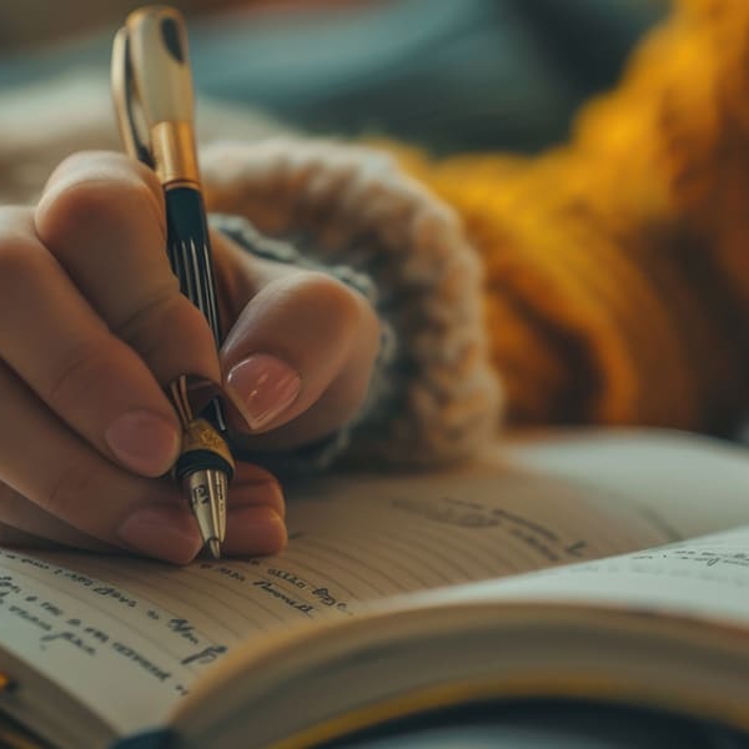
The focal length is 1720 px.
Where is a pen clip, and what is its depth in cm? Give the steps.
Location: (129, 100)
Edge pixels: (116, 30), (149, 167)
Size in pixels = √((149 − 116)² + (167 − 30)²) = 141 px
Actual size ≈ 3.2 cm
Depth = focal length × actual size / size in pixels = 1720 × 3.2 / 141 = 39.0 cm
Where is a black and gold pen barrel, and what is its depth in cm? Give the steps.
Location: (199, 290)
Edge pixels: (175, 121), (214, 556)
Size in pixels = √((214 − 175)² + (556 − 121)²) = 437 px
Actual size ≈ 9.3 cm
Depth = focal length × actual size / size in pixels = 1720 × 9.3 / 437 = 36.6 cm
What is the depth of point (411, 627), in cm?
30.1
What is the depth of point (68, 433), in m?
0.355
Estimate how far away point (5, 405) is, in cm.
35.1
